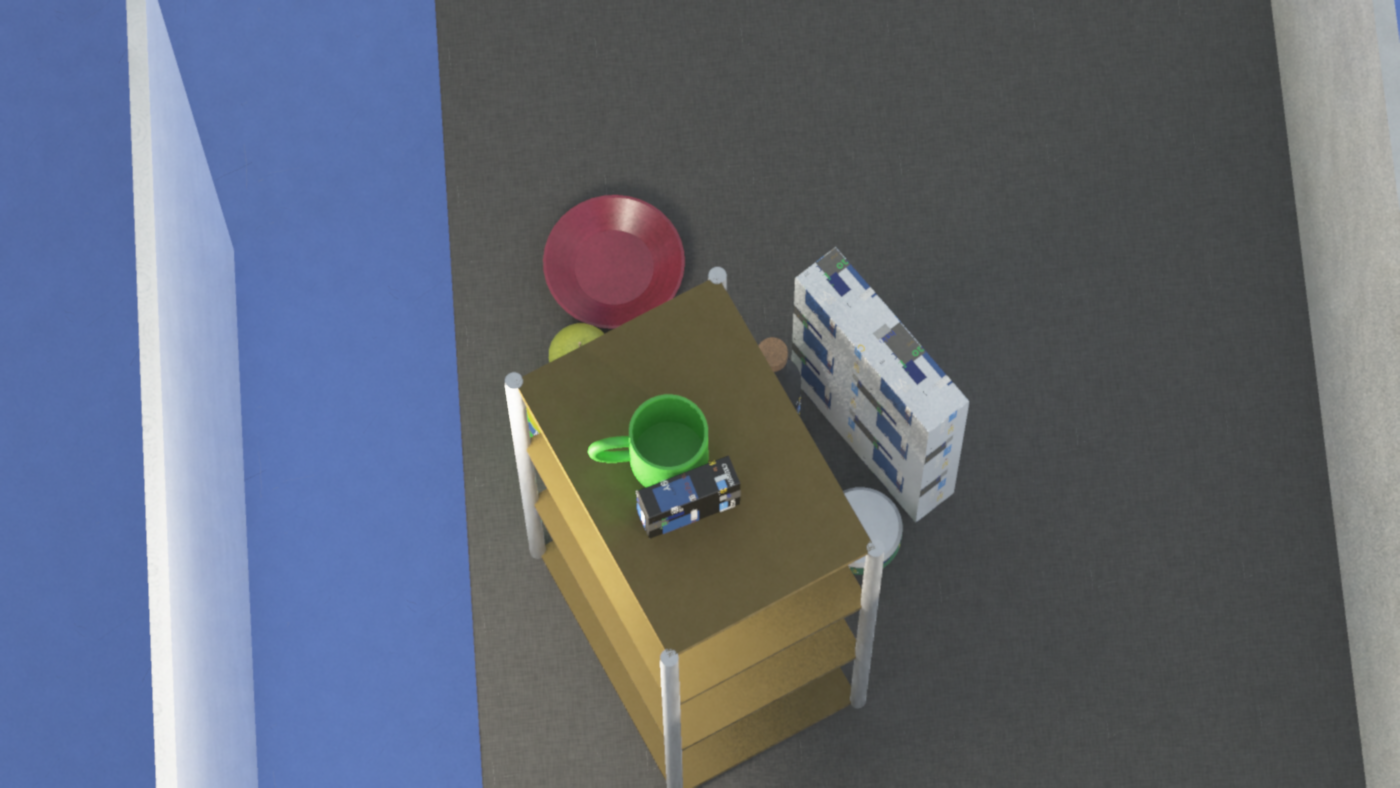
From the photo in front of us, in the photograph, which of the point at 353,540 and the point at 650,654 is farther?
the point at 353,540

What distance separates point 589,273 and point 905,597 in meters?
0.476

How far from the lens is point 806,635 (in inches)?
166.16

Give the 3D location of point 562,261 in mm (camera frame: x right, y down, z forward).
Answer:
(-143, -138, 4725)

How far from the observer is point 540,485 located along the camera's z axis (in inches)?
183.57

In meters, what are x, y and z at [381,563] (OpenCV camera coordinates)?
(-0.384, 0.204, 5.470)

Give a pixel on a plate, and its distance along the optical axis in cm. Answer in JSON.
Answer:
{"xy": [613, 260], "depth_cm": 473.3}

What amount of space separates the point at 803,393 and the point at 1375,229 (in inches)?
27.26

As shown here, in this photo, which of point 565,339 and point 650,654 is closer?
point 650,654

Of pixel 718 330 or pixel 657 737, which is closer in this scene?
pixel 718 330

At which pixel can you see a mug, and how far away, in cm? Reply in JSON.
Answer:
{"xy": [660, 440], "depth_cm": 408.0}

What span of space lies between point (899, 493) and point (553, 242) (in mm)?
451

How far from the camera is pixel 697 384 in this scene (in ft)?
13.452

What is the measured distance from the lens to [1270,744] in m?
4.576

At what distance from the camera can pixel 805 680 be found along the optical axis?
4.399 metres

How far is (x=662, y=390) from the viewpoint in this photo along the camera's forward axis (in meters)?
4.099

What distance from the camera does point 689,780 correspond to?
179.49 inches

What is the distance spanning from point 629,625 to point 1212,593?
0.711 metres

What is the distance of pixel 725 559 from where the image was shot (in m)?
4.050
